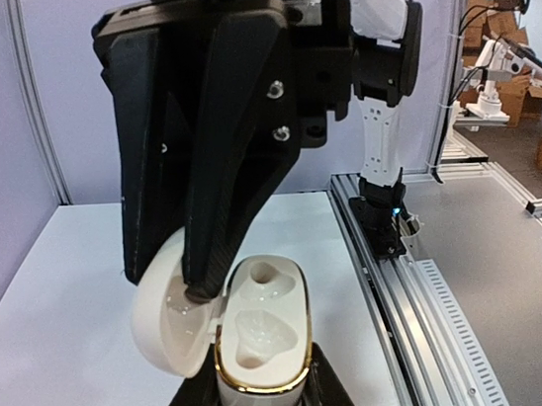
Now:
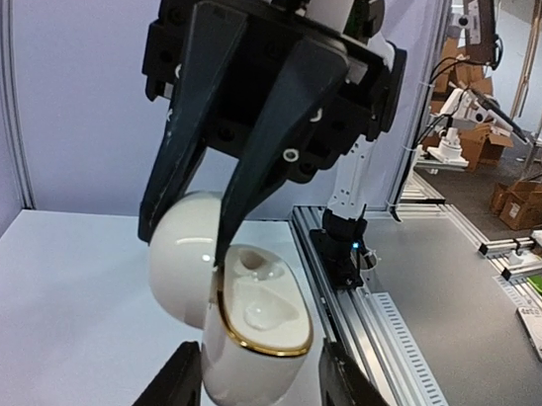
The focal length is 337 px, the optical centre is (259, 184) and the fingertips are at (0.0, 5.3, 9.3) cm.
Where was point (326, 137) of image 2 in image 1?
[318, 93]
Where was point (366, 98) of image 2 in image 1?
[338, 34]
